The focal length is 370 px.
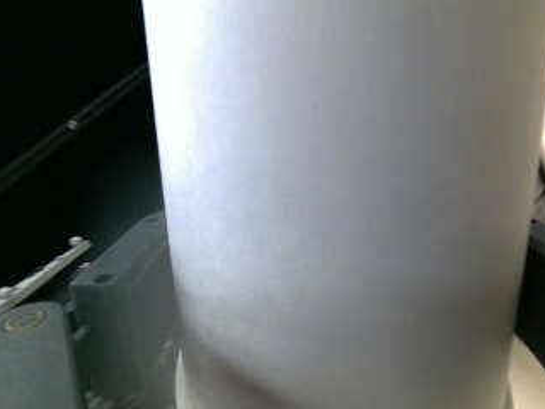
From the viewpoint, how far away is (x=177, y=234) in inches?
2.71

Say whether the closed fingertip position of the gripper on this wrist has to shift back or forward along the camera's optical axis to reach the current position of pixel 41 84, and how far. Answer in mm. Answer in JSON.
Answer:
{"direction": "forward", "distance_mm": 1012}

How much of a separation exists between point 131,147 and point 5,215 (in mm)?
393

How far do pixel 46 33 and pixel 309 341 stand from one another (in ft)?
4.479

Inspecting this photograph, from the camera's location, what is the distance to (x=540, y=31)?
49 millimetres

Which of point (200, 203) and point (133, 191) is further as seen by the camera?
point (133, 191)

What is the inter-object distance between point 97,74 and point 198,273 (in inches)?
51.84

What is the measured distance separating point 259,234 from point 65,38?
135.6 centimetres

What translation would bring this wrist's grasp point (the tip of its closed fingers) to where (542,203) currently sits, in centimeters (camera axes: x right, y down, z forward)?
(11.0, -0.7, 5.3)

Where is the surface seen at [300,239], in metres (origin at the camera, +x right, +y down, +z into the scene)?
(0.004, 0.005, 0.054)

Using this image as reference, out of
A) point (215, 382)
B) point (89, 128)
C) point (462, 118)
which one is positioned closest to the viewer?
point (462, 118)

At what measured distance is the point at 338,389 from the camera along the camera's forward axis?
0.197ft

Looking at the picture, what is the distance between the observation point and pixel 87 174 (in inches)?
46.57

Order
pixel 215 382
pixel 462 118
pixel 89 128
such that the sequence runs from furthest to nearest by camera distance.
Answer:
pixel 89 128
pixel 215 382
pixel 462 118

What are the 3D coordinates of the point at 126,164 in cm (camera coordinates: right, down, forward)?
(-46.9, -13.0, 123.8)

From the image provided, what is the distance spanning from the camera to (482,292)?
0.191ft

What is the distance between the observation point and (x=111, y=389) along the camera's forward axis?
7.1 cm

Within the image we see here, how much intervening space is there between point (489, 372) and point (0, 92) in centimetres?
132.6

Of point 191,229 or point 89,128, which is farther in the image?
point 89,128

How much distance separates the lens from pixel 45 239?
3.729ft

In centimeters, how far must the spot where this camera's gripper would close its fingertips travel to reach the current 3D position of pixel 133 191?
123.0

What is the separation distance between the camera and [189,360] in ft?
0.248

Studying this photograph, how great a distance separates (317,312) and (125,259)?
0.040m

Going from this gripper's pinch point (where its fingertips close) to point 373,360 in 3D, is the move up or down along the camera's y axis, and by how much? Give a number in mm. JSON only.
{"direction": "down", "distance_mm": 19}

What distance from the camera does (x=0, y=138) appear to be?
107.8cm

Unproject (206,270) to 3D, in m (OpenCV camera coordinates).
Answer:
(-0.011, 0.011, 0.064)

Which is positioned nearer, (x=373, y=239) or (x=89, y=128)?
(x=373, y=239)
